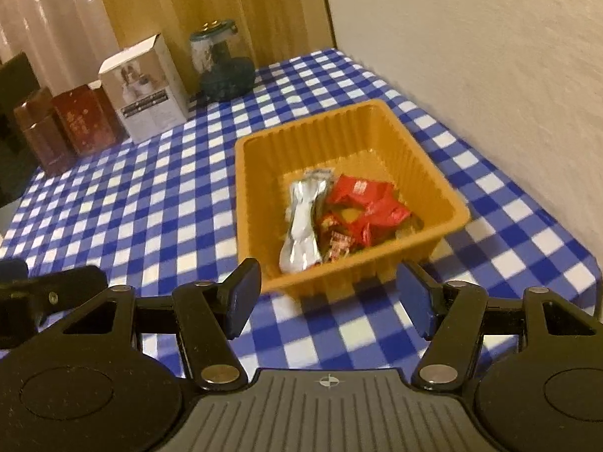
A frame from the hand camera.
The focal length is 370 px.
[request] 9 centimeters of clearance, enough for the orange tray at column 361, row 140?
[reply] No
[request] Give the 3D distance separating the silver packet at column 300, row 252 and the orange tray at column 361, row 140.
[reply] Around 21.1 centimeters
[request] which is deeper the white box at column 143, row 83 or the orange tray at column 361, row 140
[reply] The white box
